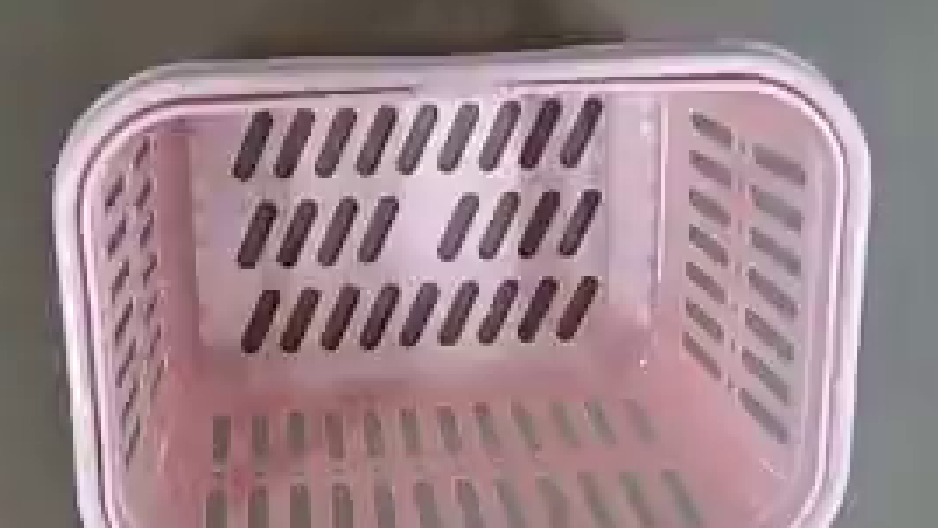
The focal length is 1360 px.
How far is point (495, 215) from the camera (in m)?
0.609
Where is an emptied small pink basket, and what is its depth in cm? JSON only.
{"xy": [435, 330], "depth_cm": 62.3}
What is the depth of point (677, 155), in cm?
59.2
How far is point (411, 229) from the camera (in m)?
0.611
